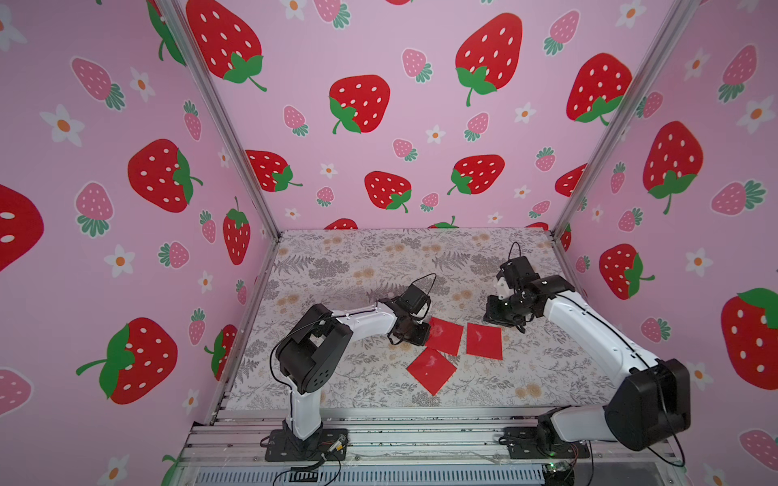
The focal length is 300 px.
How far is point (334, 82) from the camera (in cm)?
84.5
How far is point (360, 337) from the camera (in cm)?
59.2
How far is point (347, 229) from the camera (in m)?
1.246
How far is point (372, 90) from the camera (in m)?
0.859
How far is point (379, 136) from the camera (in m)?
0.958
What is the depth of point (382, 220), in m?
1.232
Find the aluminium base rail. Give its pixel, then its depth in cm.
(386, 445), 76.4 cm
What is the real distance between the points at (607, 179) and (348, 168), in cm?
87.7
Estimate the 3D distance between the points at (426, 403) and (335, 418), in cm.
25.7
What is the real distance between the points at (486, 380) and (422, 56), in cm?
92.1
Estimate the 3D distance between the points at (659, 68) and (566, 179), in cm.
38.1
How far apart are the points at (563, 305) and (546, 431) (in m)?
0.322
